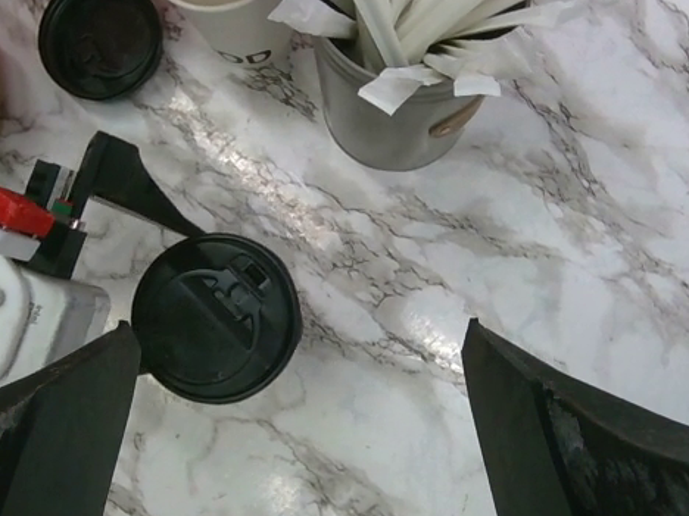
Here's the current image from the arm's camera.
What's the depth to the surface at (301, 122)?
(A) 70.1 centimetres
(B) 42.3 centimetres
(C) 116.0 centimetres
(B) 42.3 centimetres

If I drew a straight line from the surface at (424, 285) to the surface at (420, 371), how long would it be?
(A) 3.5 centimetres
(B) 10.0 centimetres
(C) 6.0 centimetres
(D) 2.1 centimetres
(C) 6.0 centimetres

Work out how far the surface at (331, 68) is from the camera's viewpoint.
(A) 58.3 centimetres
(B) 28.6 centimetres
(B) 28.6 centimetres

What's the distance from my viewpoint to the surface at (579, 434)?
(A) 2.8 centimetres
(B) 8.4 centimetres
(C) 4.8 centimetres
(B) 8.4 centimetres

